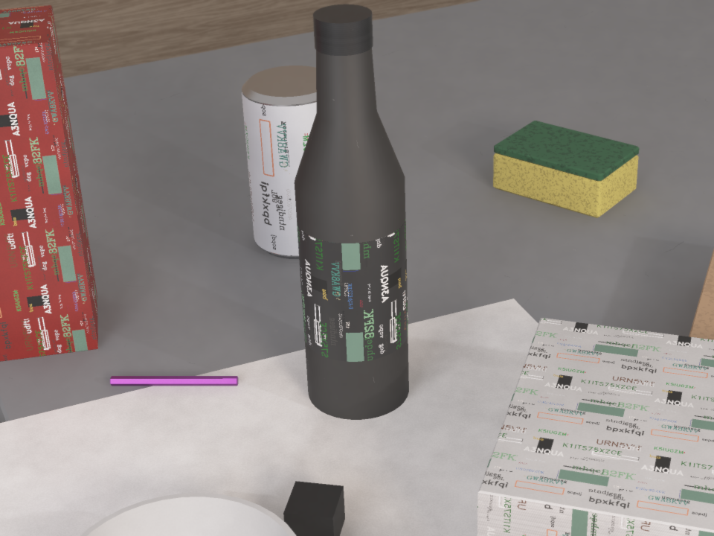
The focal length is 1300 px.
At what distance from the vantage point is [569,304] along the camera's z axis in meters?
0.847

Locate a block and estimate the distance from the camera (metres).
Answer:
(315, 509), 0.644 metres

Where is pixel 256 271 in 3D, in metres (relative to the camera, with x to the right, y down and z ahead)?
(-0.069, 0.002, 0.900)

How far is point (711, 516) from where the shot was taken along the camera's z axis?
571 millimetres

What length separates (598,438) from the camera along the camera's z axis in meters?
0.622

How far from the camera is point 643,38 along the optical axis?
4.194 feet

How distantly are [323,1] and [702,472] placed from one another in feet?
9.666

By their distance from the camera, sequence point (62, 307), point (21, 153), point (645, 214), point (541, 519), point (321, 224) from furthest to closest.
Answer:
1. point (645, 214)
2. point (62, 307)
3. point (21, 153)
4. point (321, 224)
5. point (541, 519)

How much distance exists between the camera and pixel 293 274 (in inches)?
35.22

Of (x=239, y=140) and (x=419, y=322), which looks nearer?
(x=419, y=322)

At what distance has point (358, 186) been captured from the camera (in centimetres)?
67.5

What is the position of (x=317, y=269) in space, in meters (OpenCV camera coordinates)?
(-0.021, 0.001, 0.703)

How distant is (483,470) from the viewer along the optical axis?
0.700 m

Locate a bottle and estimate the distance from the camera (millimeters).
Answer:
[352,231], 684 millimeters

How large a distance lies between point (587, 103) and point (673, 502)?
2.023 feet

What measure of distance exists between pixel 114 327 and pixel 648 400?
36.1 centimetres

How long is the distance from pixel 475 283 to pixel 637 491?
12.02 inches

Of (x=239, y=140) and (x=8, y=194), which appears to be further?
(x=239, y=140)

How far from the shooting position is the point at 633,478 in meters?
0.596
